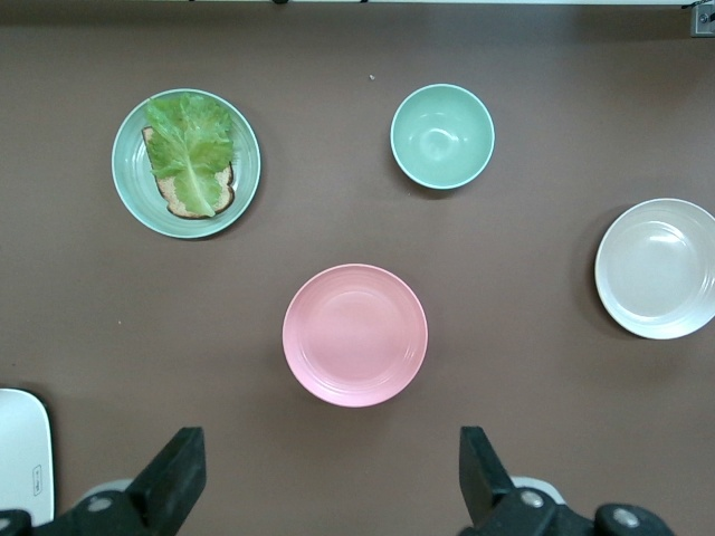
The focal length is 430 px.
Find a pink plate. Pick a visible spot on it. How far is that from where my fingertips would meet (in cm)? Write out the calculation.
Where the fingertips would meet: pixel (333, 436), depth ~ 16.4 cm
Pink plate: pixel (355, 323), depth ~ 61.7 cm
Forward = object depth - fingertip depth = 61.7 - 16.4 = 45.3 cm
Right of the fingertips ~ 0.3 cm
Down from the fingertips ~ 1.0 cm
Distance = sqrt(forward**2 + right**2 + down**2) = sqrt(45.3**2 + 0.3**2 + 1.0**2) = 45.3 cm
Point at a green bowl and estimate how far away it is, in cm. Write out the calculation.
Pixel: (442, 127)
Edge pixels: (442, 84), (442, 189)
Span in the image = 189 - 84 = 105 px
True span ~ 13.8 cm
Distance from the camera = focal length * true span / span in the image = 430 * 13.8 / 105 = 56.5 cm
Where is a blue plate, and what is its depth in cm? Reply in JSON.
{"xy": [135, 183], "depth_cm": 59.0}
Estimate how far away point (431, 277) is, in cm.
61.8
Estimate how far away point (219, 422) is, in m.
0.62
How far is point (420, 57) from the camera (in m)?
0.61
